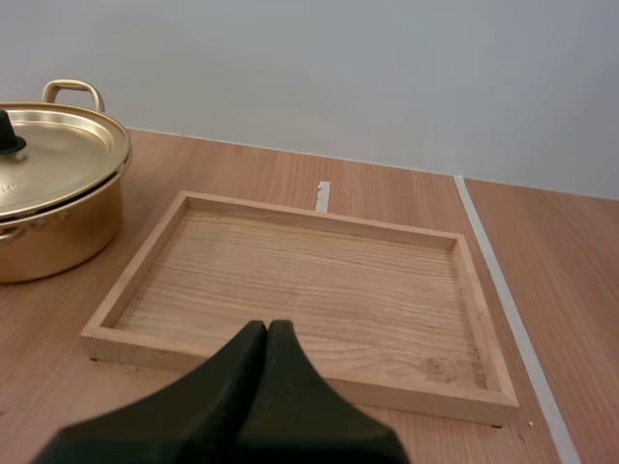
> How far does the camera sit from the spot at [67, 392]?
about 216mm
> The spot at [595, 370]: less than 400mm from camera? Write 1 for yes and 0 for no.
1
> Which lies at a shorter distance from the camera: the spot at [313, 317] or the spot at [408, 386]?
the spot at [408, 386]
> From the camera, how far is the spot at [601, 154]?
about 433mm
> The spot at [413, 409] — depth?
about 226mm
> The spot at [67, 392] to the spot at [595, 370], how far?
about 350mm
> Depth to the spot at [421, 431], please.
about 220mm
